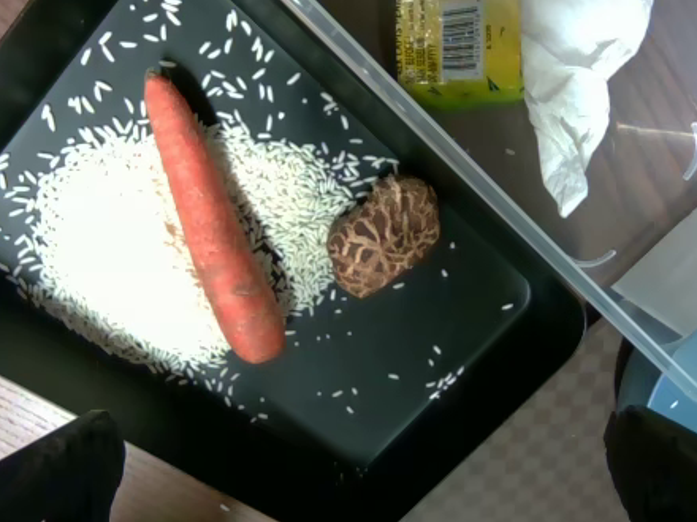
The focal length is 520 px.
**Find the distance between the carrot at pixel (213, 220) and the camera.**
That's 22.4 centimeters.

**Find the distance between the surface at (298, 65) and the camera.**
That's 22.8 centimeters.

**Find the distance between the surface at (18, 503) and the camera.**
That's 7.0 centimeters.

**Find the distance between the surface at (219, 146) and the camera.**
That's 23.5 centimeters.

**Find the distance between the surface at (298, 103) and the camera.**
That's 23.4 centimeters.

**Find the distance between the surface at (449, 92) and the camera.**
That's 22.3 centimeters.

